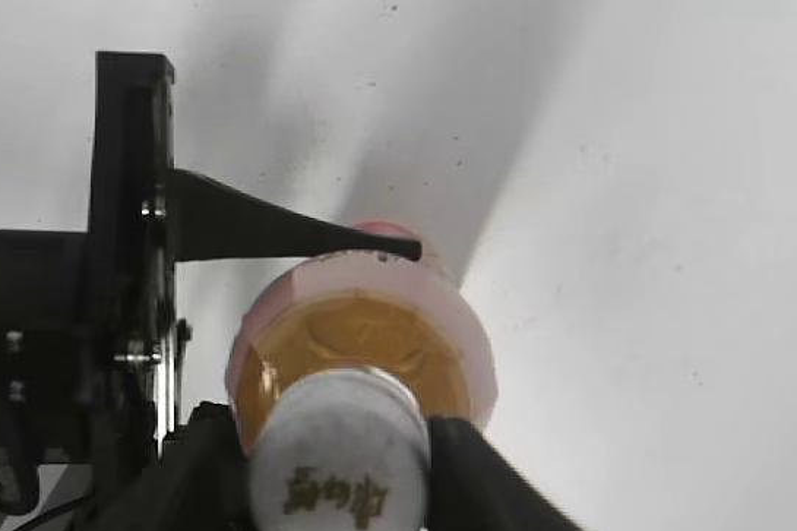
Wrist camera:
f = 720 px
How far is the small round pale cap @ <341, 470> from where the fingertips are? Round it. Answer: That's about 1 centimetre.
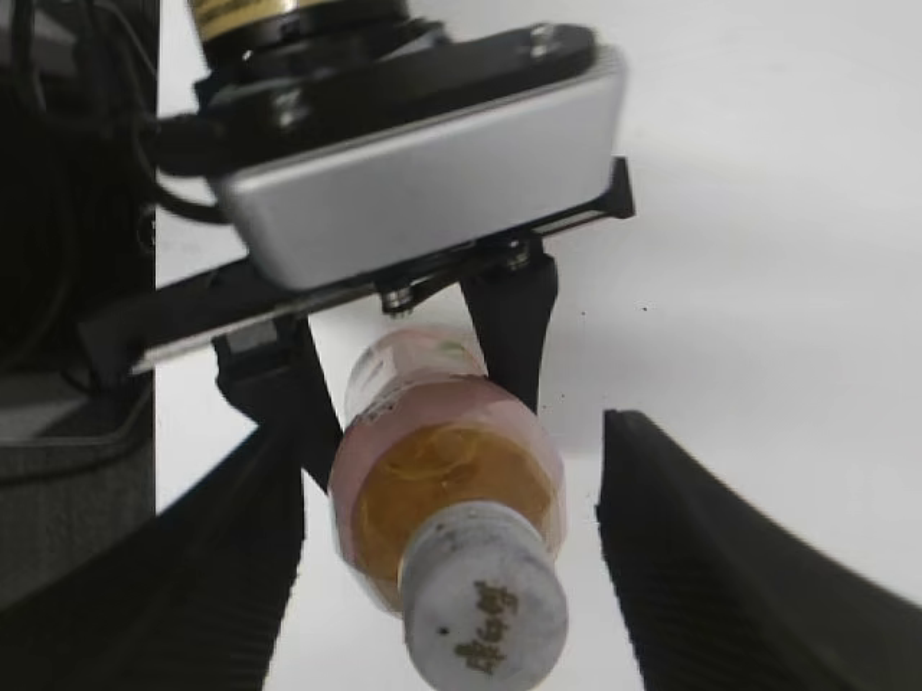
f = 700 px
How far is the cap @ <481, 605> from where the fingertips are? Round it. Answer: That's about 2 centimetres.
